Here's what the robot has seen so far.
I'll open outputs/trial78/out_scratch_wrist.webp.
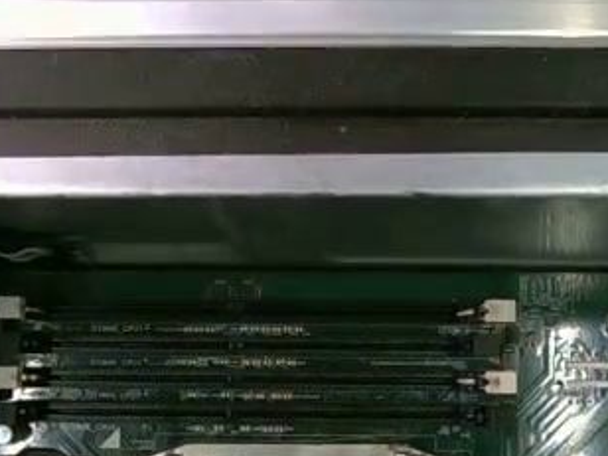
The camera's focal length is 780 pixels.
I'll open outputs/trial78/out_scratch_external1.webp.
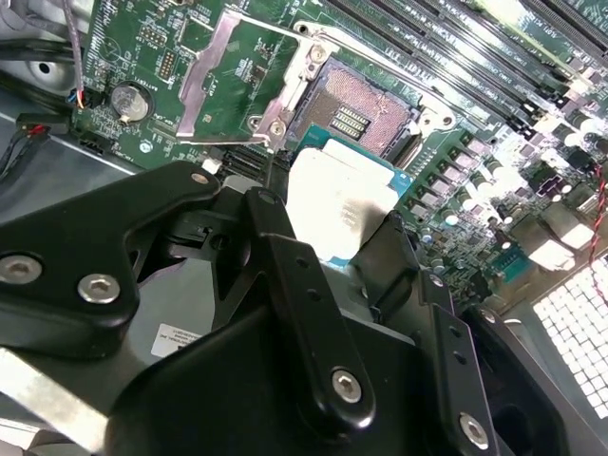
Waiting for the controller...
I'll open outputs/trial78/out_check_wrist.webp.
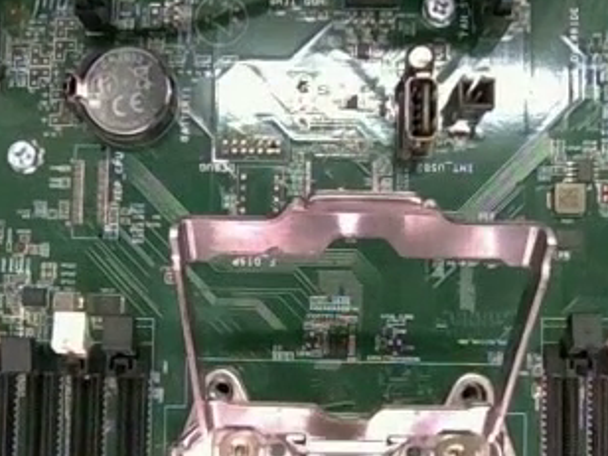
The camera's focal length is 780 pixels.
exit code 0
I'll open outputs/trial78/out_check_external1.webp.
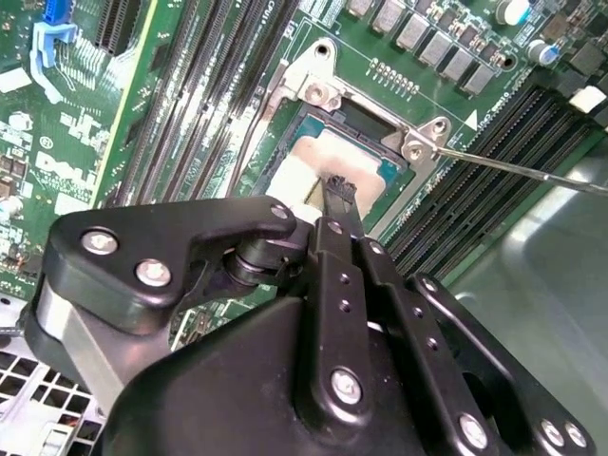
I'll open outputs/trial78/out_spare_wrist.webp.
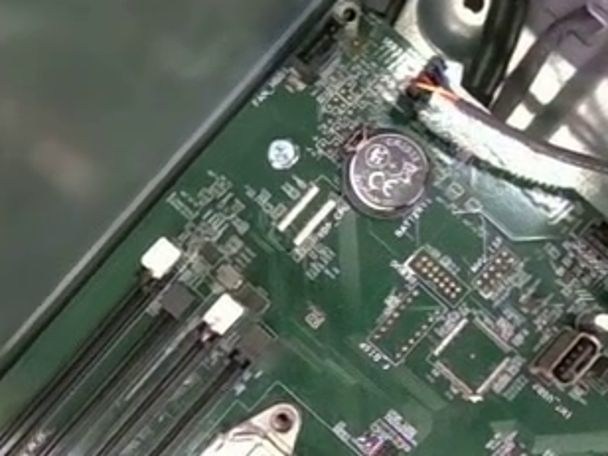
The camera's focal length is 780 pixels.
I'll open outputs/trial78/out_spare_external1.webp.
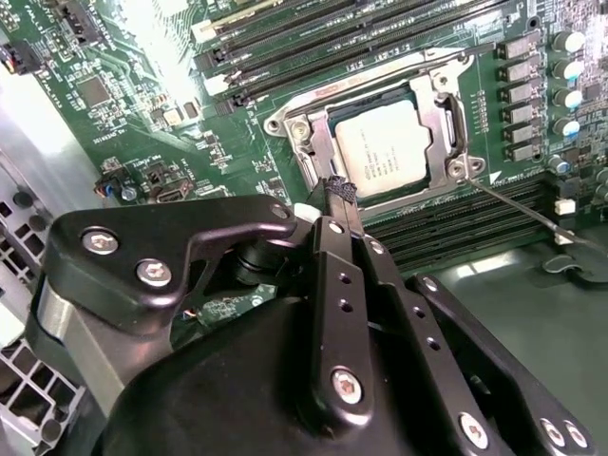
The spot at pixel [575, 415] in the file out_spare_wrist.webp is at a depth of 202 mm.
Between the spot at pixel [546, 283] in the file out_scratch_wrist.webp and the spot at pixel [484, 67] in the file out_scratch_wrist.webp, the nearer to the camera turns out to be the spot at pixel [484, 67] in the file out_scratch_wrist.webp.
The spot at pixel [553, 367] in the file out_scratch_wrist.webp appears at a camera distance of 238 mm.
